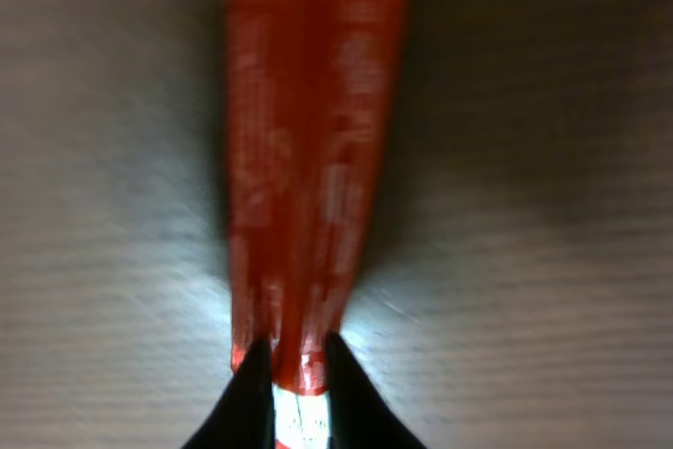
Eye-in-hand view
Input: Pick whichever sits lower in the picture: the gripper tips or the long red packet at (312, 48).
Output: the gripper tips
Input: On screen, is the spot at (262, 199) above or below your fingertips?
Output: above
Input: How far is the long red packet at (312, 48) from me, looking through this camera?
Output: around 7.7 cm
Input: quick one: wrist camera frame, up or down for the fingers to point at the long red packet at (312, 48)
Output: up
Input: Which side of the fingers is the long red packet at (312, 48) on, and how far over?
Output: 0.5 cm to the right
